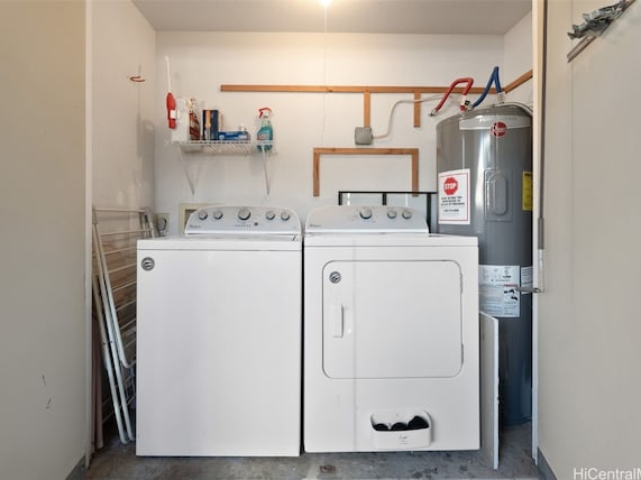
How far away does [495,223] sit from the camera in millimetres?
1520

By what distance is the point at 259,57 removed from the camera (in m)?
2.07

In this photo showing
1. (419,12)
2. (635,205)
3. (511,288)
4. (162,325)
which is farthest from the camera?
(419,12)

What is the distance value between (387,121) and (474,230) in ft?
3.35

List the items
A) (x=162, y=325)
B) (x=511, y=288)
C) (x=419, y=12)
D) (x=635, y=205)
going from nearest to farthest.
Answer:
(x=635, y=205)
(x=162, y=325)
(x=511, y=288)
(x=419, y=12)

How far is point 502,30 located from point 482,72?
0.92ft

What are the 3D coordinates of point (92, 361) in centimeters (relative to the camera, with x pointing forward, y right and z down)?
(130, -102, 54)

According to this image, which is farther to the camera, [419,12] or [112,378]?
[419,12]

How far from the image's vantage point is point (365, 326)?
3.99 feet

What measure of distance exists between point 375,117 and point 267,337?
65.6 inches

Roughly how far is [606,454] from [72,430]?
5.77 feet

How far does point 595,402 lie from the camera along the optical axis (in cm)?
94

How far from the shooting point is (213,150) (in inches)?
80.0

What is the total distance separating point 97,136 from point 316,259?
1266 mm

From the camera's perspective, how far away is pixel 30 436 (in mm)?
902

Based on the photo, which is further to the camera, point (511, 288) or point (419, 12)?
point (419, 12)

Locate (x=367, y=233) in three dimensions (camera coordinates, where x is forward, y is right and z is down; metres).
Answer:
(1.62, 0.25, -0.03)

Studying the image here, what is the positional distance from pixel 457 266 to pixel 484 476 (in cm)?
84

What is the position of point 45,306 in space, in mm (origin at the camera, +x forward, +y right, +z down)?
(966, -919, 223)

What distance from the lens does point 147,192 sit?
6.46 ft

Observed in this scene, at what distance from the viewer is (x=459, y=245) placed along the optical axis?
1.24 meters

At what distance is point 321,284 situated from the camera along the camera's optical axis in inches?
47.6

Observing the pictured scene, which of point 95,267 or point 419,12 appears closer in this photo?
point 95,267
